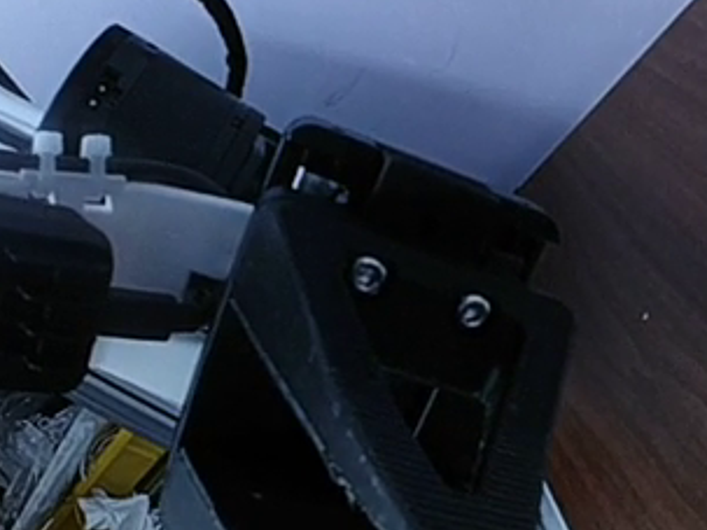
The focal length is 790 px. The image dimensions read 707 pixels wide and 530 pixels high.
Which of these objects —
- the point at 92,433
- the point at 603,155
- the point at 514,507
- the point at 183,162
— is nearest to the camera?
the point at 514,507

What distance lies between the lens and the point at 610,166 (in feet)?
1.743

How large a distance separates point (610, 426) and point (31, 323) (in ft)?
1.123

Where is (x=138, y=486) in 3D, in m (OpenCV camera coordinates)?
(-0.245, 0.249, 0.852)

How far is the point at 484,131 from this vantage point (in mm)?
651

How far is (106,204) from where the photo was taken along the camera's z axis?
0.534 ft

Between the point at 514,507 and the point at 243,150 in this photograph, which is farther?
the point at 243,150

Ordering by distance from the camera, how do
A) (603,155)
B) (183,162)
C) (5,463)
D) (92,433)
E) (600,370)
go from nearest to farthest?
(183,162) < (600,370) < (603,155) < (92,433) < (5,463)

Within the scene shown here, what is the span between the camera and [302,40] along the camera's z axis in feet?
1.969

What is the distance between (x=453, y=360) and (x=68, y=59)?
527mm

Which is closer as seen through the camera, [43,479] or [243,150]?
[243,150]

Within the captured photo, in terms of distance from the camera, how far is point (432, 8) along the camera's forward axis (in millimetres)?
598

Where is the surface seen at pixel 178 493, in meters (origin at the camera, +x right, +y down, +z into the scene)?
(-0.036, 0.046, 0.155)

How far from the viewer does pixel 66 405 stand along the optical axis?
864 millimetres

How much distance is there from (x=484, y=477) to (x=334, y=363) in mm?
28

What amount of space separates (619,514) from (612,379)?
85mm

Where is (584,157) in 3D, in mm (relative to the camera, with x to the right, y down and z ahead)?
(169, -79, 562)

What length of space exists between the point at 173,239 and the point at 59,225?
0.031 m

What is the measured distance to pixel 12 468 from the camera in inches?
37.66

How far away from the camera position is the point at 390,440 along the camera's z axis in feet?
0.350

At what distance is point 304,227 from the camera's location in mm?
139

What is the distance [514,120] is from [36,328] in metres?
0.555

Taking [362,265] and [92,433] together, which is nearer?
[362,265]
